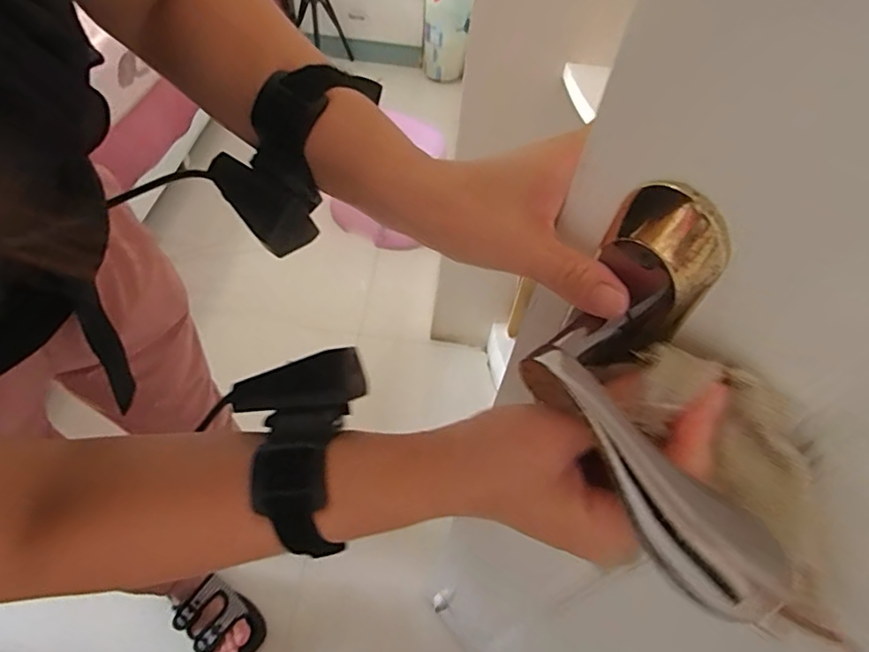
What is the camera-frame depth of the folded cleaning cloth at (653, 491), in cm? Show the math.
Edge pixels: (523, 377), (782, 606)
True span across the view ≈ 13.0 cm
Span in the image = √((782 − 523)² + (606 − 377)²) = 346 px
Focal length ≈ 540 px
Distance from the camera = focal length × true span / span in the image = 540 × 13.0 / 346 = 20.3 cm
